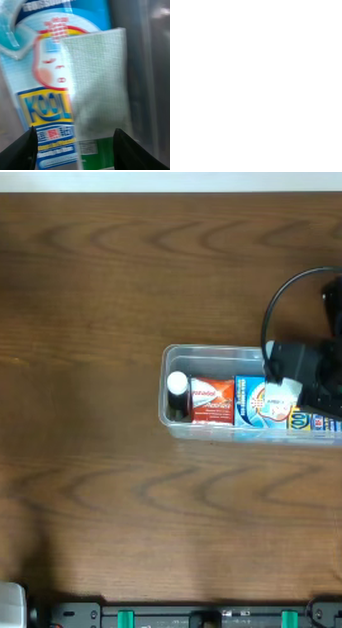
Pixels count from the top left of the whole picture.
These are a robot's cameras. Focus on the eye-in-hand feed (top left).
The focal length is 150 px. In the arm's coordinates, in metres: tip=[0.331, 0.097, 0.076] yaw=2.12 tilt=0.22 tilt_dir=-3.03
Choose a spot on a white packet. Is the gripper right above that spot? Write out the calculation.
White packet: at (97, 80)
Going straight down, the gripper lands at: (71, 117)
Error right in the image ≈ 0.021 m
Error up in the image ≈ 0.032 m
Image right, in the arm's axes = (cos(yaw), sin(yaw)) = (cos(2.12), sin(2.12)) = (-0.522, 0.853)
Image up, in the arm's axes = (-sin(yaw), cos(yaw)) = (-0.853, -0.522)
Move = error right × image right + error up × image up = 0.021 × (-0.522, 0.853) + 0.032 × (-0.853, -0.522) = (-0.038, 0.001) m
Goal = tip + move = (0.331, 0.097) + (-0.038, 0.001) = (0.293, 0.098) m
Distance to move = √((-0.038)² + 0.001²) = 0.038 m
Lined up (within 0.02 m)? 0.038 ≥ 0.02, so no
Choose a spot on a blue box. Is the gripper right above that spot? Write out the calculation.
Blue box: at (46, 111)
Going straight down, the gripper lands at: (71, 117)
Error right in the image ≈ -0.023 m
Error up in the image ≈ -0.003 m
Image right, in the arm's axes = (cos(yaw), sin(yaw)) = (cos(2.12), sin(2.12)) = (-0.522, 0.853)
Image up, in the arm's axes = (-sin(yaw), cos(yaw)) = (-0.853, -0.522)
Move = error right × image right + error up × image up = -0.023 × (-0.522, 0.853) + (-0.003) × (-0.853, -0.522) = (0.015, -0.018) m
Goal = tip + move = (0.331, 0.097) + (0.015, -0.018) = (0.346, 0.079) m
Distance to move = √(0.015² + (-0.018)²) = 0.023 m
Lined up (within 0.02 m)? 0.023 ≥ 0.02, so no
